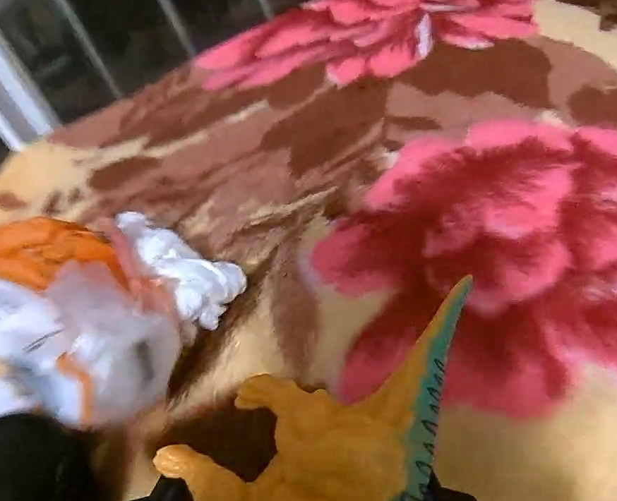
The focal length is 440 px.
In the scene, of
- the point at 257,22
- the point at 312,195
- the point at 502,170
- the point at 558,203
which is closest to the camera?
the point at 558,203

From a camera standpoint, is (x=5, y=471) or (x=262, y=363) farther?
(x=262, y=363)

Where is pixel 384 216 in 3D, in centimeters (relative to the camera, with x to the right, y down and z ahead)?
(3.2, -1.5, 18.6)

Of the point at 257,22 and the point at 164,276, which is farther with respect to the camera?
the point at 257,22

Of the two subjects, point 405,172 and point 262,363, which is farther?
point 405,172

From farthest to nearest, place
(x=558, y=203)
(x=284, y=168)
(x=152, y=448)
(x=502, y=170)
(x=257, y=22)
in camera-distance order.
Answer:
(x=257, y=22)
(x=284, y=168)
(x=502, y=170)
(x=558, y=203)
(x=152, y=448)

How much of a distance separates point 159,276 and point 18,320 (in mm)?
58

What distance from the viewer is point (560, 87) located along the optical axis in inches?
9.13

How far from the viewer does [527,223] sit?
0.161 m

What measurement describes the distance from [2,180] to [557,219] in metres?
0.473

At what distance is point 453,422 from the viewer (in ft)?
0.390

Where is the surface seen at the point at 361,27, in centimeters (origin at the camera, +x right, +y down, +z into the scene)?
(4.8, -20.6, 35.8)

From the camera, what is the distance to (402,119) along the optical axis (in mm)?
242

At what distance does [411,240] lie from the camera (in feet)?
0.566

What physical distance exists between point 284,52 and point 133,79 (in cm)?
25.8

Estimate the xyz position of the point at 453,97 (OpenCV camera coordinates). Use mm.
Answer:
(88, -98, 247)

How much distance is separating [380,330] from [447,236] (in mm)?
50

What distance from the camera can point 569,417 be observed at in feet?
0.353

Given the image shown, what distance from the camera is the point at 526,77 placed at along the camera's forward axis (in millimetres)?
246

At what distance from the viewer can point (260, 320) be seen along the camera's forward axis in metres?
0.166

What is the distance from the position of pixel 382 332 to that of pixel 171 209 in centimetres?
15.8

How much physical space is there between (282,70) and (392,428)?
0.315 m

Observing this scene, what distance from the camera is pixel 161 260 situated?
159 mm
